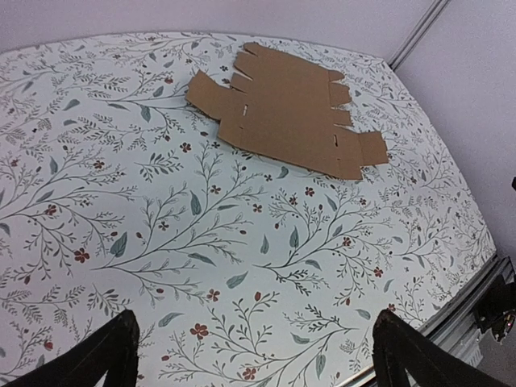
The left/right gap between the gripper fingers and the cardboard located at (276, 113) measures 36mm right.
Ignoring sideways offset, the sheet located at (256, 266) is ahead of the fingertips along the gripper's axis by 203mm.
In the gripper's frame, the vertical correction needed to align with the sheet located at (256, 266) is 143mm down.
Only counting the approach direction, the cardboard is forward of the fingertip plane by 429mm.
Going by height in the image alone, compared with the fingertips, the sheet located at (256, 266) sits higher.
